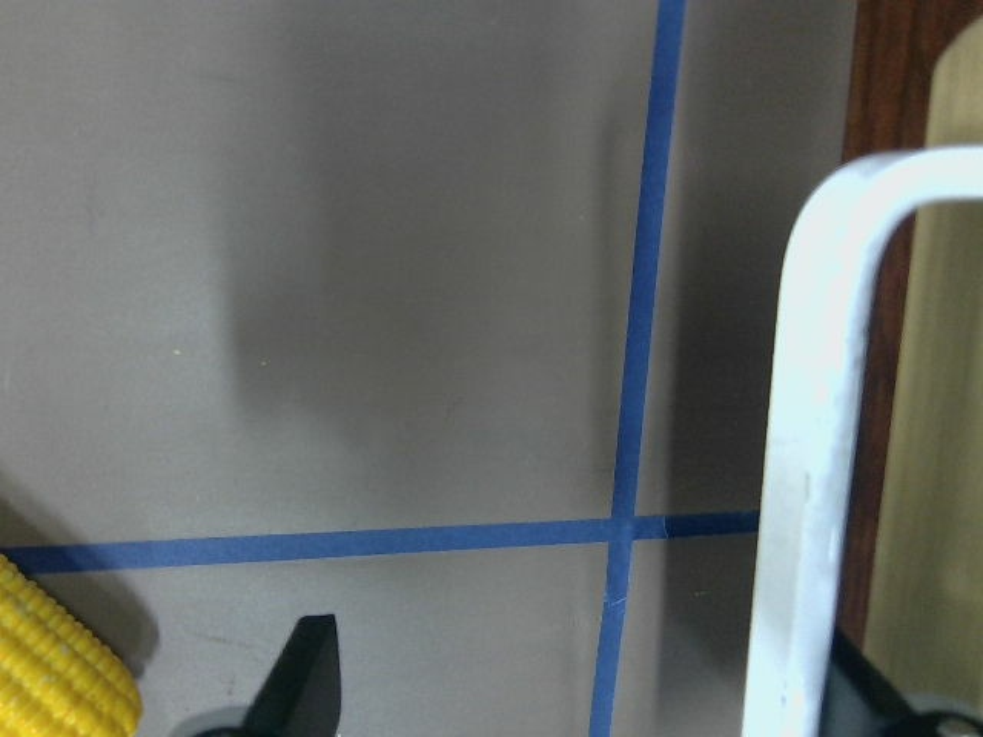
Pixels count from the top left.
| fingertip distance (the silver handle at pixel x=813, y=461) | 6.8 cm |
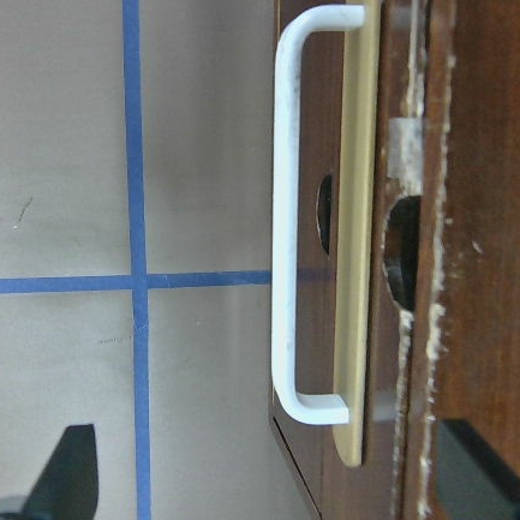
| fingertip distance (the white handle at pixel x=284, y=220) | 8.5 cm |
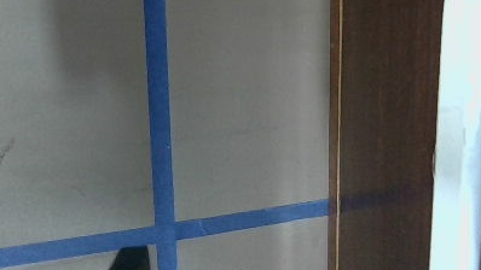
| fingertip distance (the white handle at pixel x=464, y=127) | 5.7 cm |
